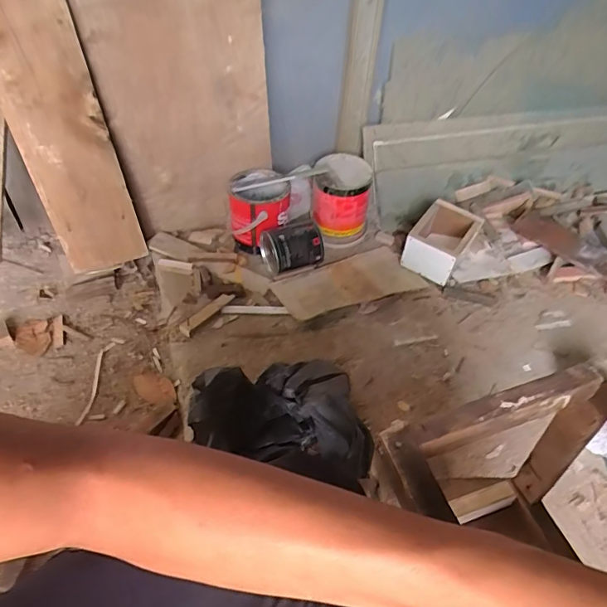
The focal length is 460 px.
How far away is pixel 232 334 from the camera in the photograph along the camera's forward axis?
0.99 m

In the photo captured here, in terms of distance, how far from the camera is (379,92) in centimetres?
124.6

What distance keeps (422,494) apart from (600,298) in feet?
3.41

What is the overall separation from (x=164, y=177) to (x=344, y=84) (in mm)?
527

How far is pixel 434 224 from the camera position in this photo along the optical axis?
115.3 centimetres

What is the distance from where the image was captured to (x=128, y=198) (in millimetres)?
1085

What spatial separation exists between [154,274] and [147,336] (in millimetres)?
210

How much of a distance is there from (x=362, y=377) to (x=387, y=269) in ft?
1.05

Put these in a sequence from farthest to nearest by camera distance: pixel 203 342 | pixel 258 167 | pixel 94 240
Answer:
pixel 258 167 → pixel 94 240 → pixel 203 342

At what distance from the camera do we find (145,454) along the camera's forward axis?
268 millimetres

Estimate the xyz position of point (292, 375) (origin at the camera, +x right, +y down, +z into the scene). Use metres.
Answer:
(-0.020, 0.129, 0.829)

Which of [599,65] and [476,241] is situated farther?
[599,65]

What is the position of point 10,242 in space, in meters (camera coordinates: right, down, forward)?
(-0.766, -0.159, 1.210)

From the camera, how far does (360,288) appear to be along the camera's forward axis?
109.2 cm

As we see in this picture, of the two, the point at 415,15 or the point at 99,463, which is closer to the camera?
the point at 99,463

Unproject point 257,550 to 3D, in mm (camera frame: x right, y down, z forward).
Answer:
(-24, 130, 244)

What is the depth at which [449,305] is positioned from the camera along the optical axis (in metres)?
1.08

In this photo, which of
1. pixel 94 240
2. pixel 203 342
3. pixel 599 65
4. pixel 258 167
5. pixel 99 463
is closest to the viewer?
pixel 99 463

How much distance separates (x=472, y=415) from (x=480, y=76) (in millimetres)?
1234

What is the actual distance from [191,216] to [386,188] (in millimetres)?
538

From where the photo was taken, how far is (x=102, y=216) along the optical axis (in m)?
1.07

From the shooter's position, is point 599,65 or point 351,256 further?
point 599,65

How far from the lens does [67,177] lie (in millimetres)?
1011
